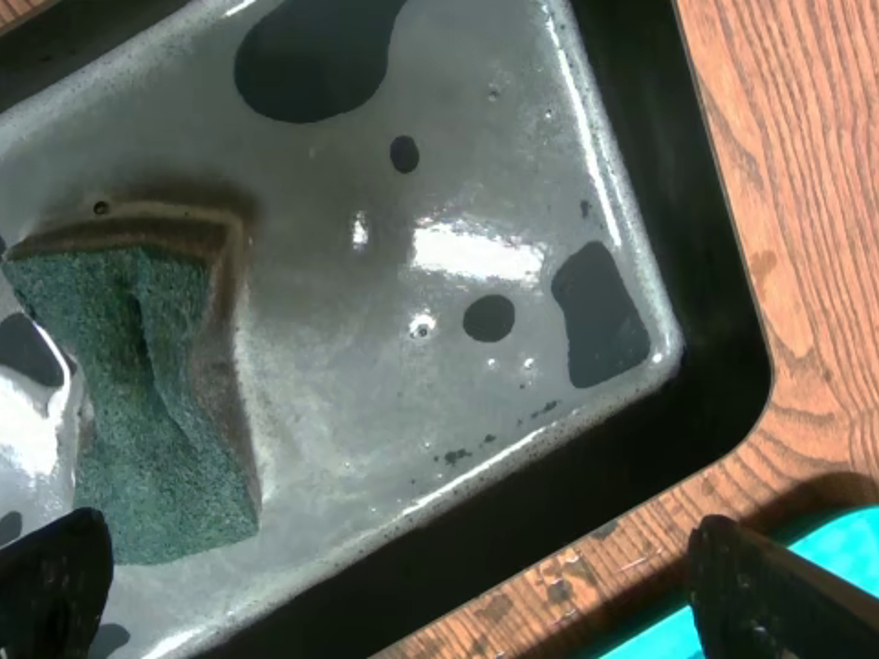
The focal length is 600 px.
Quick sanity check: is the green sponge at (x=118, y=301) closer than 130 mm to the end effector tips? Answer yes or no. yes
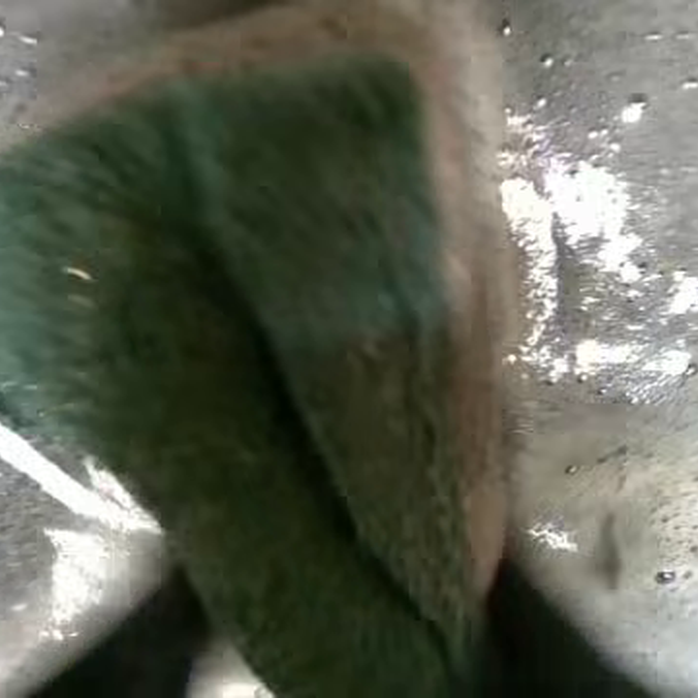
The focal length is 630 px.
Quick sanity check: is the sponge closer than 80 mm to the end effector tips? Answer yes or no. yes
